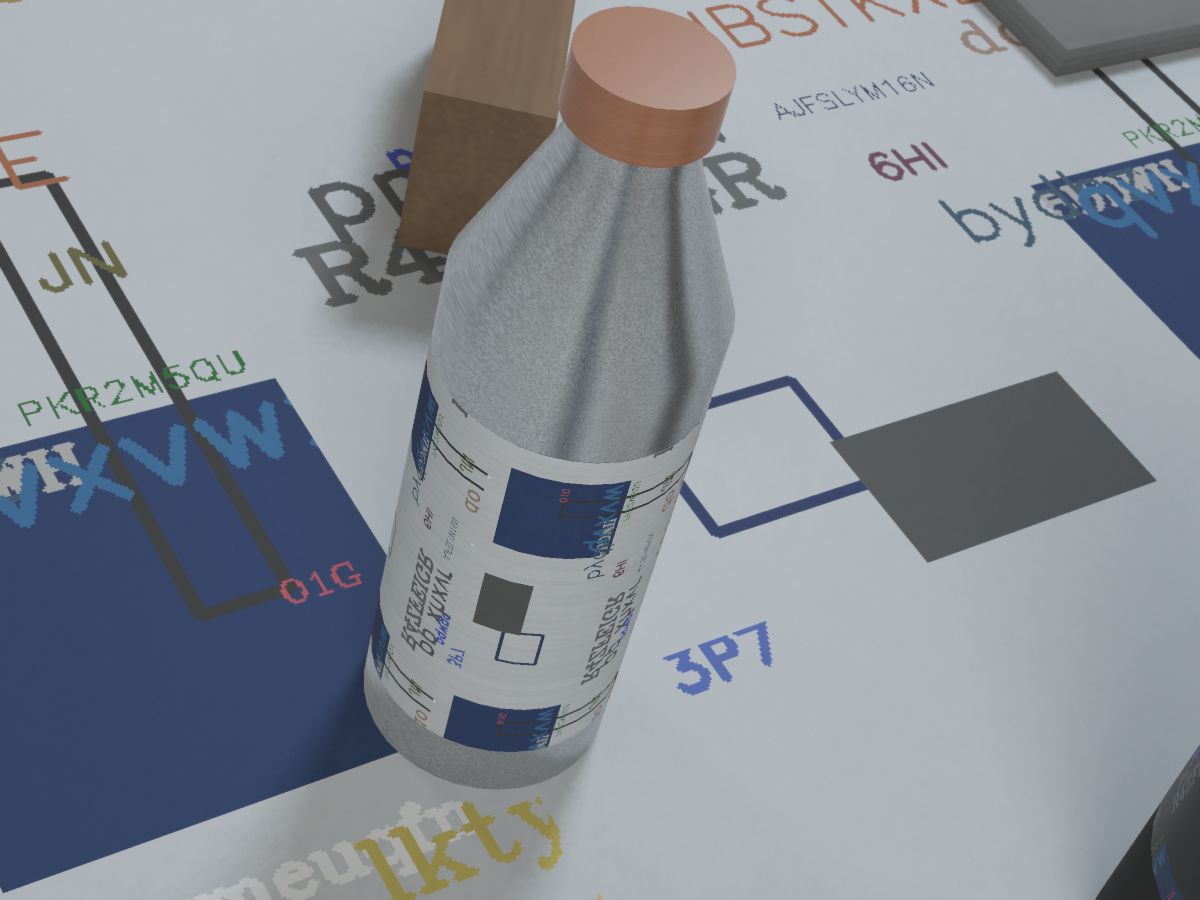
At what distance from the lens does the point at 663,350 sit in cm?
40.0

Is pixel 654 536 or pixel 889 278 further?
pixel 889 278

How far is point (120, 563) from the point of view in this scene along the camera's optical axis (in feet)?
1.69

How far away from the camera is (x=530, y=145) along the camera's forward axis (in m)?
0.58

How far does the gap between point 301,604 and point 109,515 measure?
53 mm

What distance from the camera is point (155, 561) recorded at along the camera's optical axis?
51.6 cm

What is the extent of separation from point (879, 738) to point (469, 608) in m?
0.13

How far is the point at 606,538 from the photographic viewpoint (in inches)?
16.99

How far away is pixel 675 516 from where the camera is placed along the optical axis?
562 mm

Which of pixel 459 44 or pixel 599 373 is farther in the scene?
pixel 459 44

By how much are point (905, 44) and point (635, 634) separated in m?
0.29

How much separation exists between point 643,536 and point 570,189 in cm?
8.5

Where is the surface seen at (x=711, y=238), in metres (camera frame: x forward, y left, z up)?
(0.402, -0.021, 0.040)

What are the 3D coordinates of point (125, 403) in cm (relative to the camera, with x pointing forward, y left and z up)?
(55.0, 12.2, 1.2)

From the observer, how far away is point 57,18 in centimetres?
65.3

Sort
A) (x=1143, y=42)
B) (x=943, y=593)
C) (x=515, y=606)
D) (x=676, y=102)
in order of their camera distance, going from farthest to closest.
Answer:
1. (x=1143, y=42)
2. (x=943, y=593)
3. (x=515, y=606)
4. (x=676, y=102)

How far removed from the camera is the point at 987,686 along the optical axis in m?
0.54
